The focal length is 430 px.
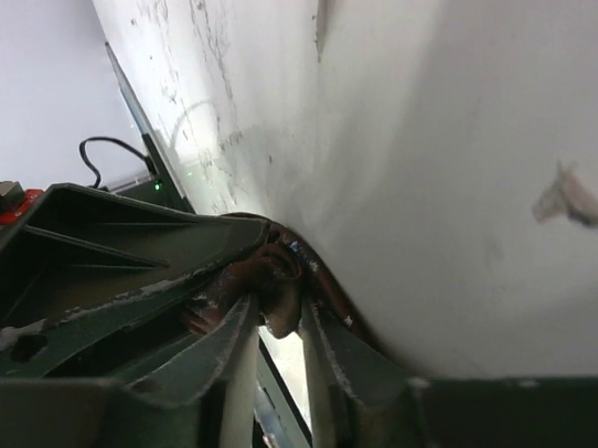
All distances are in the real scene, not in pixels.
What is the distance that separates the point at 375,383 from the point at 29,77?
0.77 m

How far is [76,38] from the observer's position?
65.4cm

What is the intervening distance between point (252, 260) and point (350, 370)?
0.217 ft

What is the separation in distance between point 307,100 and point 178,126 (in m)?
0.23

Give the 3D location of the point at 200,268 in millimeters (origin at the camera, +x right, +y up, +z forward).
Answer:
(-33, -15, 142)

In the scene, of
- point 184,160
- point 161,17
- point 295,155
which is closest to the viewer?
point 295,155

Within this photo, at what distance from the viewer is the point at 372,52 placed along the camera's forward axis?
2.83 inches

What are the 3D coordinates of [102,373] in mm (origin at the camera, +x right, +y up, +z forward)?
(-66, -50, 140)

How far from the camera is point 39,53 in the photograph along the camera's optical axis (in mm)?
644

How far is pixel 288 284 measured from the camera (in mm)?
139

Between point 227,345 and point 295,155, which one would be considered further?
point 295,155

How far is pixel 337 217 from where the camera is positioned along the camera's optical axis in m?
0.11

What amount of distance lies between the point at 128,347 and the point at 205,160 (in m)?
0.14

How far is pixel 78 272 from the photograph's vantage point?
0.474ft

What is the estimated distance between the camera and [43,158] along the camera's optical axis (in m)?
0.77

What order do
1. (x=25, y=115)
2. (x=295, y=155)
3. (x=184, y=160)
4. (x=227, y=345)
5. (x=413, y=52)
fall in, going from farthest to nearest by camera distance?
1. (x=25, y=115)
2. (x=184, y=160)
3. (x=295, y=155)
4. (x=227, y=345)
5. (x=413, y=52)

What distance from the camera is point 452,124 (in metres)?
0.06

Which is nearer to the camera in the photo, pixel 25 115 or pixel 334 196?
pixel 334 196

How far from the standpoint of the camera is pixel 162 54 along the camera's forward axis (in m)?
0.25

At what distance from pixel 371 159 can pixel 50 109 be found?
783 millimetres

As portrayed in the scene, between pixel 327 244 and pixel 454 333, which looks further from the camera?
pixel 327 244

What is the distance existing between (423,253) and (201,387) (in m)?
0.05

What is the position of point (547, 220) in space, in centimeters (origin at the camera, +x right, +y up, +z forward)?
(3.0, 0.0, 5.3)
